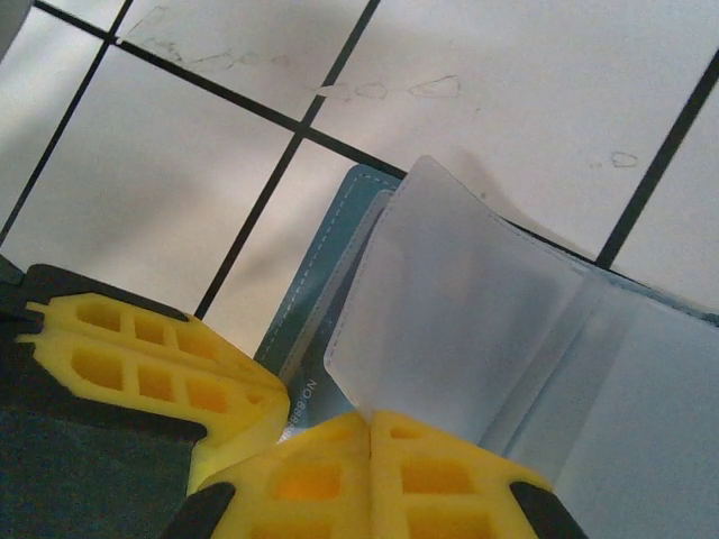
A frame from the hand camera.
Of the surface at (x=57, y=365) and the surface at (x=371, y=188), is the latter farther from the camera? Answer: yep
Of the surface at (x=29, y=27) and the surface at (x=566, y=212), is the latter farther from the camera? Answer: nope
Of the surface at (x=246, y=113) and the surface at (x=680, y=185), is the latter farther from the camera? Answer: nope
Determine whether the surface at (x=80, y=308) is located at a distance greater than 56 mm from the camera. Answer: yep
